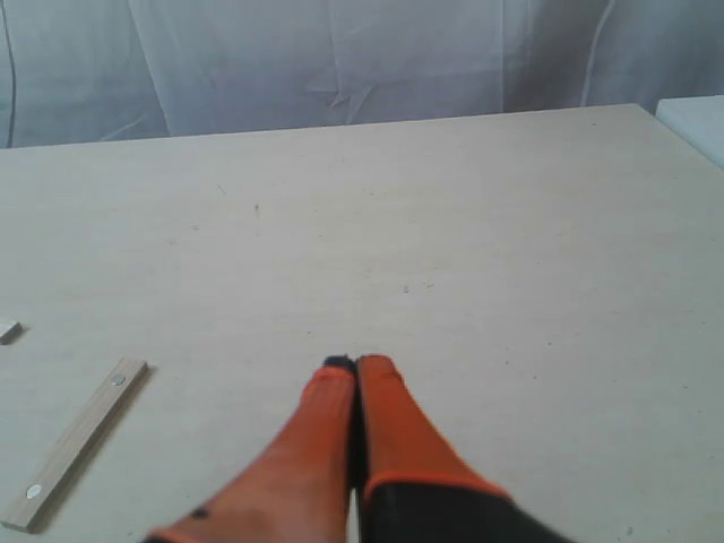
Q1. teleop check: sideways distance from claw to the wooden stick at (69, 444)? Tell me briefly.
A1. About 164 mm left, I think.

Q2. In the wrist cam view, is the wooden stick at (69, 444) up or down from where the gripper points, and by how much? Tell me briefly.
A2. 146 mm down in the wrist view.

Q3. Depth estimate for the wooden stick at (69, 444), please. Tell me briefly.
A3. It's roughly 322 mm from the lens.

